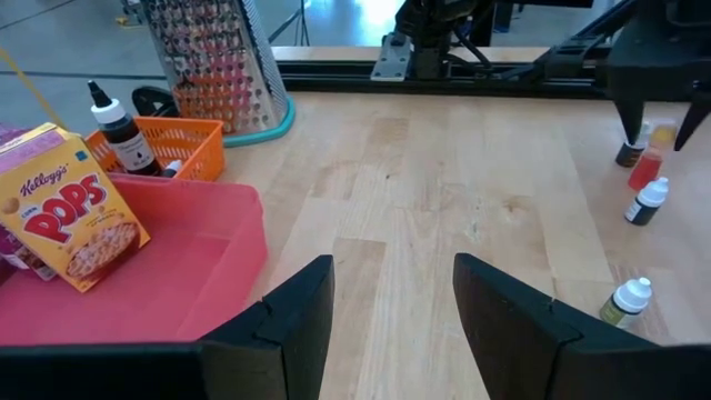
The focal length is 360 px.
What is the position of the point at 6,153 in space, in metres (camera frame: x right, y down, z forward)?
(-0.246, -0.035, 0.249)

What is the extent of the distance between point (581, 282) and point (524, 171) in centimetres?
13.9

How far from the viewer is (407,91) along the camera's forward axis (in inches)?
20.51

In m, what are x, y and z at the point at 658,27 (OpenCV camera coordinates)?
(0.202, -0.119, 0.240)

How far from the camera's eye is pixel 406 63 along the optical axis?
1.785ft

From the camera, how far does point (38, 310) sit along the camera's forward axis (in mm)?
304

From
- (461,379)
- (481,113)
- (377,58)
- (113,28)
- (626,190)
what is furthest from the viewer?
(113,28)

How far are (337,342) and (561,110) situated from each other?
0.406m

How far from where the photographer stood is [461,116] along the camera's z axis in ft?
1.549

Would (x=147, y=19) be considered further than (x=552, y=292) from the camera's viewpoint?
Yes

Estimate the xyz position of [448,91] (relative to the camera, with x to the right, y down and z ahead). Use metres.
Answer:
(0.127, -0.158, 0.507)

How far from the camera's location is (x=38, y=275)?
12.36 inches

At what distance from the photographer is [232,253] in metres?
0.256

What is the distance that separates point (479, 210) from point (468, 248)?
4.9cm

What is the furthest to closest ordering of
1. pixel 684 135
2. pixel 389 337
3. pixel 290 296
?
pixel 684 135 > pixel 389 337 > pixel 290 296

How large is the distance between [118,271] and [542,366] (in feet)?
1.213

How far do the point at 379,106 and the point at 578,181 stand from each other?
26.7 centimetres

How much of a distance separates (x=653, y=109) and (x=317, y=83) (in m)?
0.449

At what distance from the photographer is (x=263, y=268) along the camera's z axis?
321 mm

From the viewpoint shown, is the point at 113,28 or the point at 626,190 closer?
the point at 626,190

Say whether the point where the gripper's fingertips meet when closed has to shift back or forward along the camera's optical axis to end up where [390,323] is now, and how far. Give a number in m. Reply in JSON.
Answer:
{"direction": "forward", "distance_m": 0.162}

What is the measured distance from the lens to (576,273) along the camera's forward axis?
290 mm

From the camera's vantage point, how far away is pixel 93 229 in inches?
11.88

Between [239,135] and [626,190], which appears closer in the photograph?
[626,190]

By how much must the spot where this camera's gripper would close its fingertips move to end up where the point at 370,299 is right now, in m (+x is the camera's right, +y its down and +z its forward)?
(-0.001, 0.058, 0.179)

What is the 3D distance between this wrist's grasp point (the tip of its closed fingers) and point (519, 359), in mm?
46

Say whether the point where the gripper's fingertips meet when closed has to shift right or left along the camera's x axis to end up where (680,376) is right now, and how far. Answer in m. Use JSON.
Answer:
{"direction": "right", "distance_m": 0.025}
